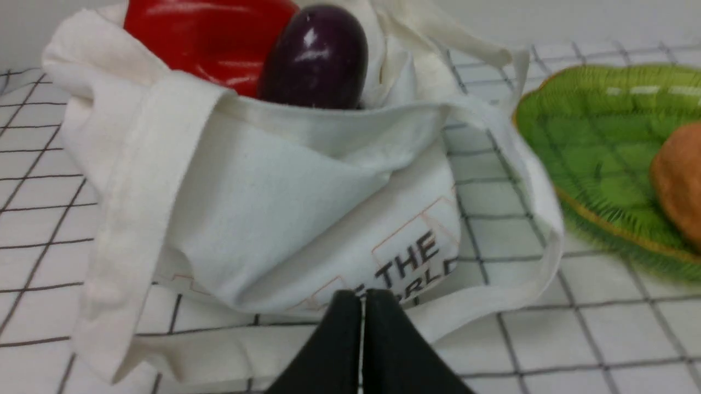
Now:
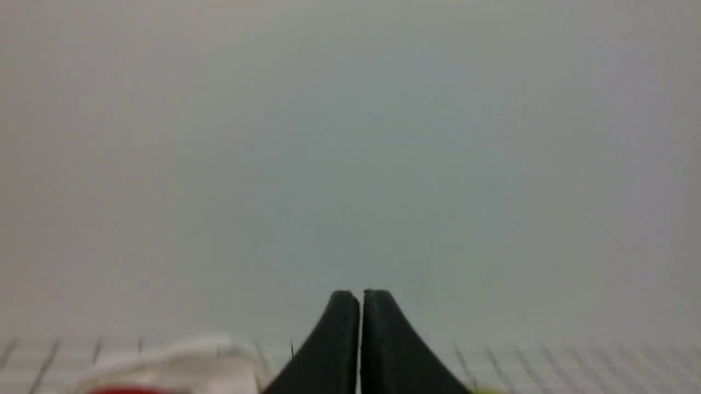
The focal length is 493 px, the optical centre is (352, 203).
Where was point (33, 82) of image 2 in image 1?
out of view
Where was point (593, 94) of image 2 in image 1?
out of view
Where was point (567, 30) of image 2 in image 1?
out of view
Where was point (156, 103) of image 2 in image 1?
out of view
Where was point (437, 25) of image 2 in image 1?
out of view
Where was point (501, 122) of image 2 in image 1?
out of view
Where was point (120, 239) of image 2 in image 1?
out of view
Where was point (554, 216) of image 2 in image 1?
out of view
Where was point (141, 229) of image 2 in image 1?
out of view
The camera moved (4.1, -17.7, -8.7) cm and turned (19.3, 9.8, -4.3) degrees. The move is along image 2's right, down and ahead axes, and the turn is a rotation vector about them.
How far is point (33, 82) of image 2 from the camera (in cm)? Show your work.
In image 1: out of view, so can't triangulate
Depth ≈ 46.3 cm
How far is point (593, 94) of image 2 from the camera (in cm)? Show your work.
In image 1: out of view, so can't triangulate
Depth ≈ 56.0 cm
